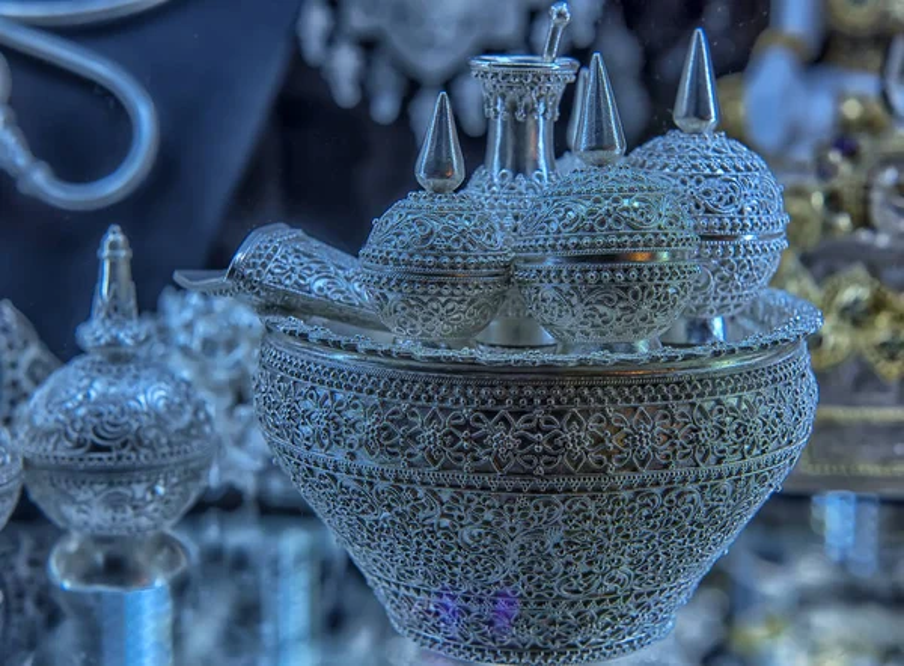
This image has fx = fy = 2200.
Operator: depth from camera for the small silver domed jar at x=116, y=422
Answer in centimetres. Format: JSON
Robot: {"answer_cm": 92}
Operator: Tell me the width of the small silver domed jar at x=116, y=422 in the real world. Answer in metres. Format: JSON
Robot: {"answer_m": 0.08}
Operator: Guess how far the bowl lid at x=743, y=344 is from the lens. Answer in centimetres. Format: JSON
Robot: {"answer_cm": 79}
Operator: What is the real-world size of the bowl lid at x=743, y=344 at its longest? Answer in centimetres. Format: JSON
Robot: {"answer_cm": 20}
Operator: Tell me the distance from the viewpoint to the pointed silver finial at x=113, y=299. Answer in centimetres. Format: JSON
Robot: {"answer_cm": 94}
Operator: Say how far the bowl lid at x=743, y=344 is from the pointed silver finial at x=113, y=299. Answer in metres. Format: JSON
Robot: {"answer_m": 0.29}
